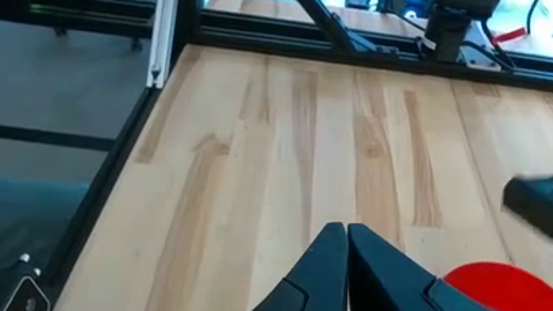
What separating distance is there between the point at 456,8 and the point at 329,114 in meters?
0.218

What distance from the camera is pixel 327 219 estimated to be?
0.412 meters

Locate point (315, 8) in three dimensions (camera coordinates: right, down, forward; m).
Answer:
(0.054, -0.196, 0.593)

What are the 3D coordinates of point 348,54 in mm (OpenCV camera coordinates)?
(102, -141, 616)

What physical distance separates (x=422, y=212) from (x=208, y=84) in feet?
0.995

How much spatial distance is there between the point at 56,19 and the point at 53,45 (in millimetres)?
1858

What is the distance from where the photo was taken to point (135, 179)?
435 mm

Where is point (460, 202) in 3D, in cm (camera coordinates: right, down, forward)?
(19.1, 4.8, 43.9)

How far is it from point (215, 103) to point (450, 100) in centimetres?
31.0

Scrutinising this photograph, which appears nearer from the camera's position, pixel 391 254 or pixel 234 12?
pixel 391 254

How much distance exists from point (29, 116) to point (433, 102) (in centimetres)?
176.6

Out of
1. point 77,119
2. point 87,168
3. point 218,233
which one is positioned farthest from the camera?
point 77,119

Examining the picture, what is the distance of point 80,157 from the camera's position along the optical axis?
1704 millimetres

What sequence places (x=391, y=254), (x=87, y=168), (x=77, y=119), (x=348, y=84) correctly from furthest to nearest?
(x=77, y=119) → (x=87, y=168) → (x=348, y=84) → (x=391, y=254)

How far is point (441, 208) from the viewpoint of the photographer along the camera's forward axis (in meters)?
0.431

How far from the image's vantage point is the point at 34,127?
1.817 meters

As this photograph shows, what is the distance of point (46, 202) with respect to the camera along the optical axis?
0.661 meters

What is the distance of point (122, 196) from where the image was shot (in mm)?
417

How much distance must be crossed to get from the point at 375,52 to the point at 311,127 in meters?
0.180

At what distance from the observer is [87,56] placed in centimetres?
223.3

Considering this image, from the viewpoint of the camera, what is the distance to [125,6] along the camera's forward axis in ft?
2.157

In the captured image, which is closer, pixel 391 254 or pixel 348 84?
pixel 391 254

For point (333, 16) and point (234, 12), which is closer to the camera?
point (333, 16)
